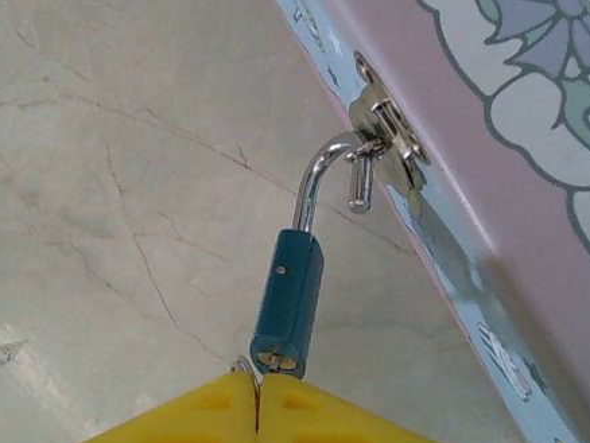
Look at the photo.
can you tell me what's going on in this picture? a yellow gripper is at the keyhole end of an open teal padlock that hangs from the metal latch of a pastel patterned box, on a pale marble-look surface.
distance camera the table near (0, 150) Approximately 6.5 inches.
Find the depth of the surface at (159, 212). Approximately 6.2 inches.
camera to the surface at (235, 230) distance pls Approximately 6.0 inches.
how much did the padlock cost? i can't tell its price from a photo.
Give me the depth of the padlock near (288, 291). Approximately 3.7 inches.
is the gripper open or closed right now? closed, tips together
